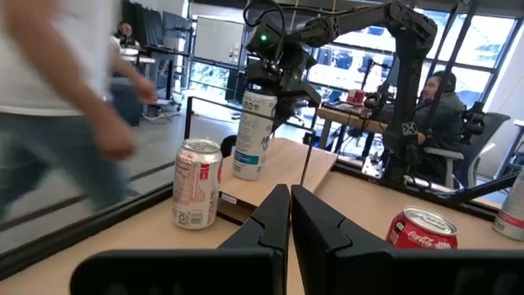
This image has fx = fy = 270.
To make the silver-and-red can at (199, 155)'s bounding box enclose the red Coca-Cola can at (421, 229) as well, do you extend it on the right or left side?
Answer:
right
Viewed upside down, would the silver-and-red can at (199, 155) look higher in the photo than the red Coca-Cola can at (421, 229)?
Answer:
no
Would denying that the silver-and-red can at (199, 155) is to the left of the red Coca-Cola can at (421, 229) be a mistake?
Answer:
yes
